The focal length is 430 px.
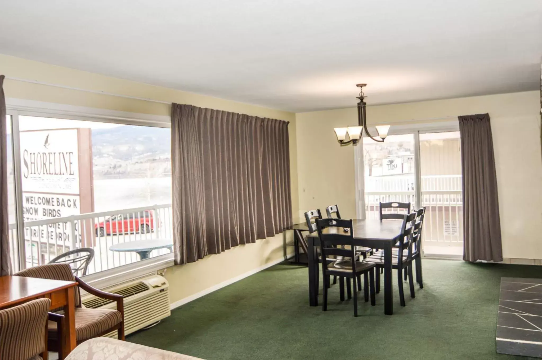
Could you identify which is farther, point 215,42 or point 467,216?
point 467,216

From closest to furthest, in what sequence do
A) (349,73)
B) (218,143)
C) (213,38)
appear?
(213,38)
(349,73)
(218,143)

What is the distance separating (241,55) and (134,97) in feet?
4.63

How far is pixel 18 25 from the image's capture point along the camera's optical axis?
253cm

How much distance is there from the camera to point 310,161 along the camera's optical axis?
704 cm

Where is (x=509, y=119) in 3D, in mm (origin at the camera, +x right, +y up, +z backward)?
(3216, 821, -5805)

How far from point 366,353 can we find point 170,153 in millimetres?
2764

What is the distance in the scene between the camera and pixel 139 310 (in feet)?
12.7

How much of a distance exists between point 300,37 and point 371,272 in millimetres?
2541

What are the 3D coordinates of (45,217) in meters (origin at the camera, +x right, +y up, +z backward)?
(-2.14, -0.36, -4.08)

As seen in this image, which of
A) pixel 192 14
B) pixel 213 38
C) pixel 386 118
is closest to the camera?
pixel 192 14

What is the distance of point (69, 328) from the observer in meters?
2.63

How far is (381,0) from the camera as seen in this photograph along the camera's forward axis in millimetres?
2316

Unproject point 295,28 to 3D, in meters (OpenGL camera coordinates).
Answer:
(0.16, 0.96, -2.72)

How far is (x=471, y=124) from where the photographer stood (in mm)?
5918

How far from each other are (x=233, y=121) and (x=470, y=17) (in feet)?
11.0

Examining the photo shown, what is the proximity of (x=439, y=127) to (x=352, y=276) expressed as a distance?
3235mm

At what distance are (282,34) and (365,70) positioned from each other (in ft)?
4.67

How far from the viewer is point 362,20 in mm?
2619

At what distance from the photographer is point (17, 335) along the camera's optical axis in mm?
2150

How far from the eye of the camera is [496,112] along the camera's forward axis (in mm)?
5863

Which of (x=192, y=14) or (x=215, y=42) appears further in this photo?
(x=215, y=42)

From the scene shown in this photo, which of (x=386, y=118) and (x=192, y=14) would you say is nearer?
(x=192, y=14)
